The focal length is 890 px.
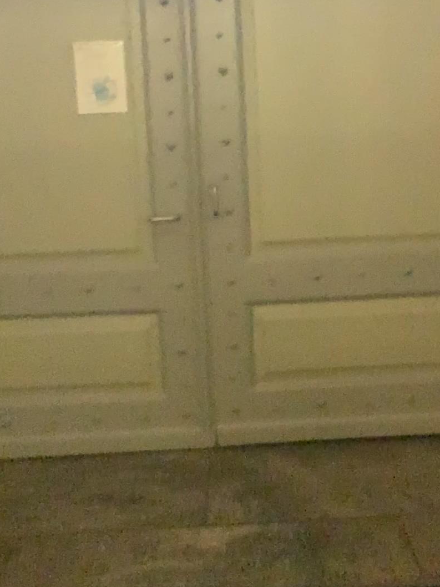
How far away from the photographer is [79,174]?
152 inches

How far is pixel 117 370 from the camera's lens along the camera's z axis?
4.05 meters

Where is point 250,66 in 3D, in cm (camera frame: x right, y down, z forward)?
(13, -97, 376)

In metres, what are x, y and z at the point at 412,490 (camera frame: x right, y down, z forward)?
(0.74, 0.76, 3.48)

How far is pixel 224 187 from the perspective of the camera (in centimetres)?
386

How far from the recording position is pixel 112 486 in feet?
12.1

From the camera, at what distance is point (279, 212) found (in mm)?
3892

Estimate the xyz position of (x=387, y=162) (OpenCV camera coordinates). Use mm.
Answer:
(731, -572, 3838)

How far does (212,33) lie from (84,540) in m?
2.08

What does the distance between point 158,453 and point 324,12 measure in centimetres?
205

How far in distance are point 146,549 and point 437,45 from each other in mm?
2338

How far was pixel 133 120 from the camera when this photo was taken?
12.5ft

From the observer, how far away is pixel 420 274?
12.9 feet

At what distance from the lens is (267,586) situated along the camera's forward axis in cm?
288

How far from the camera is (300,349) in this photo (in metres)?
4.01
